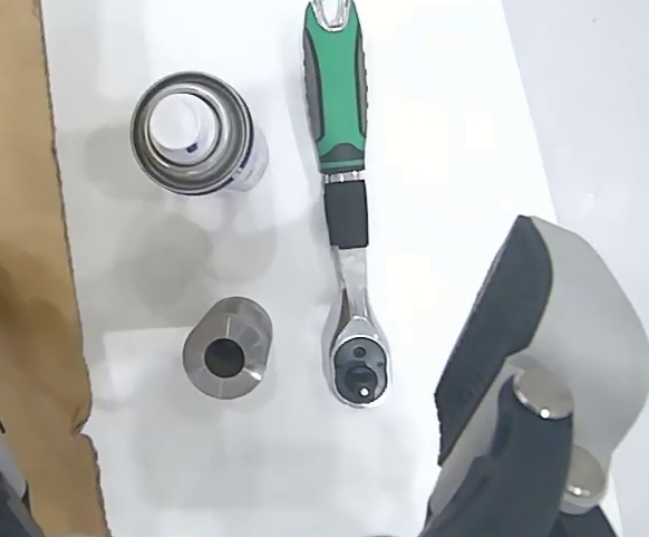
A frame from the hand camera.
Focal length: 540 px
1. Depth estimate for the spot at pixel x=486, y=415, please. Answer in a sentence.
The spot at pixel x=486, y=415 is at a depth of 3.4 inches.
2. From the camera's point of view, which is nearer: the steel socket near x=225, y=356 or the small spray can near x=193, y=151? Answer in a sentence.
Between the steel socket near x=225, y=356 and the small spray can near x=193, y=151, the one closer to the camera is the small spray can.
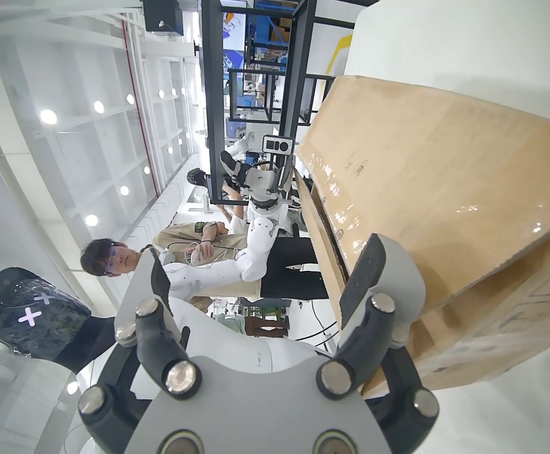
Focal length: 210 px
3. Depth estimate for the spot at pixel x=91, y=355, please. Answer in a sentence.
The spot at pixel x=91, y=355 is at a depth of 16.9 inches.
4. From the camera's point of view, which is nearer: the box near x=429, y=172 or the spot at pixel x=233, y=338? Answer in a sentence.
Between the box near x=429, y=172 and the spot at pixel x=233, y=338, the one closer to the camera is the box near x=429, y=172.
